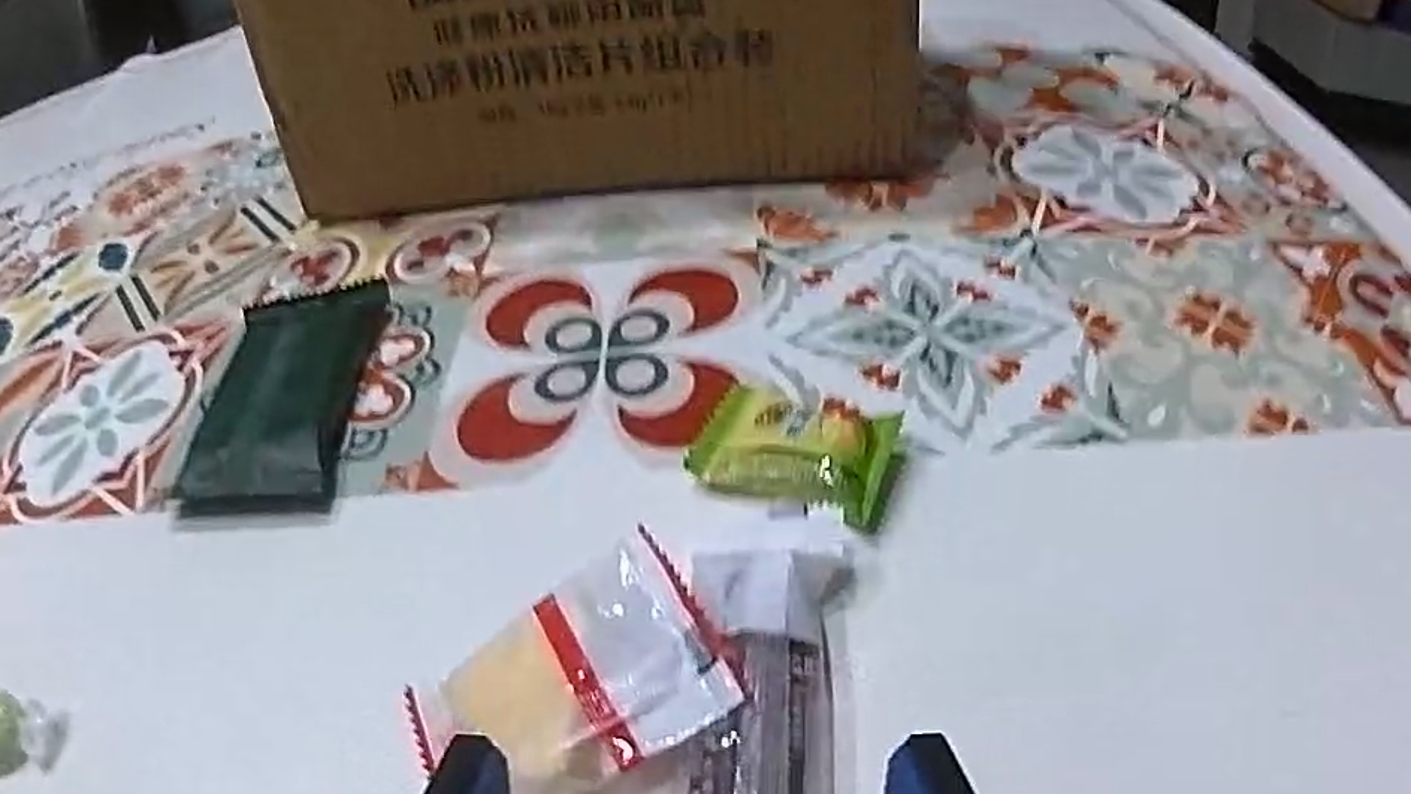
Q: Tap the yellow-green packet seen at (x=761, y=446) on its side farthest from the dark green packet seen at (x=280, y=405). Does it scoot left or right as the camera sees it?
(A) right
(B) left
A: B
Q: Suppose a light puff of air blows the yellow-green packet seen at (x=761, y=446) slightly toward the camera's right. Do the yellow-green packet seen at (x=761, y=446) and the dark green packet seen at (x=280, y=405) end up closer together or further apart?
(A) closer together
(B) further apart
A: B
